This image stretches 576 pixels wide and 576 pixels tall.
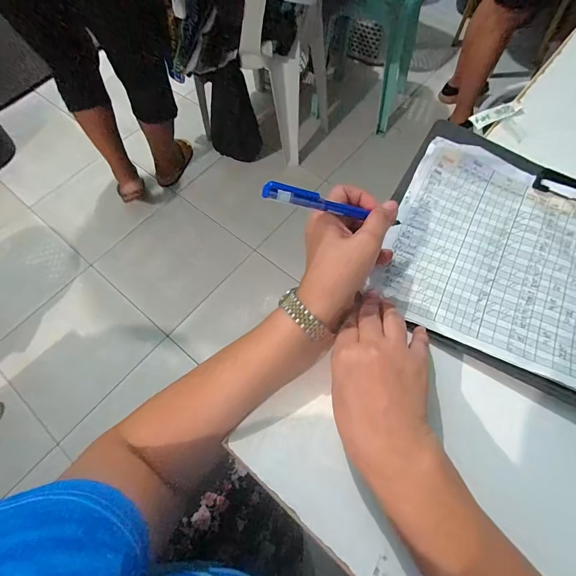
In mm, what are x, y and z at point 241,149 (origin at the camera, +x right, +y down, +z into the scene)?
(-176, -527, 1326)

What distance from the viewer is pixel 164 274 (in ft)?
4.448

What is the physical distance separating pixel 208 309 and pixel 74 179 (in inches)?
30.75

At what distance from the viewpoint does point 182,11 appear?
840mm

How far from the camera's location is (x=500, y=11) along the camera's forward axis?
1.045m

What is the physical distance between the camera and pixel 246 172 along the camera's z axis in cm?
139.4

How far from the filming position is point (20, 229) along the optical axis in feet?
4.316

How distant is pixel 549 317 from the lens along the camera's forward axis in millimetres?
330

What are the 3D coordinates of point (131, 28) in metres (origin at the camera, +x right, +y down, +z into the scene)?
(-0.479, -0.793, 1.068)

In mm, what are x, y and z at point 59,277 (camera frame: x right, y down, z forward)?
(-812, -36, 1238)

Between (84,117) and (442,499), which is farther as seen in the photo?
(84,117)

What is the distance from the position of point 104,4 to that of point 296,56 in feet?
1.846

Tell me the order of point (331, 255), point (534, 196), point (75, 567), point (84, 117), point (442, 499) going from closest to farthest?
point (75, 567)
point (442, 499)
point (331, 255)
point (534, 196)
point (84, 117)

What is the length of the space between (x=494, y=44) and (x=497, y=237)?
3.716 feet

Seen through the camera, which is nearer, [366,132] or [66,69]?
[66,69]

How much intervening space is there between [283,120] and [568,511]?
49.25 inches

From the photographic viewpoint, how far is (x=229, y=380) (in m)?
0.297

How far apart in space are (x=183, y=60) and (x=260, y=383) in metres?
1.019

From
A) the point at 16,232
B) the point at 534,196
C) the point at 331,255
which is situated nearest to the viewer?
the point at 331,255

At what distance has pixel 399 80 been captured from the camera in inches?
58.38

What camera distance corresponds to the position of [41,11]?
3.046 ft

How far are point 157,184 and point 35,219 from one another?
1.623 ft

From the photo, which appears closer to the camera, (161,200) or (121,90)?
(121,90)
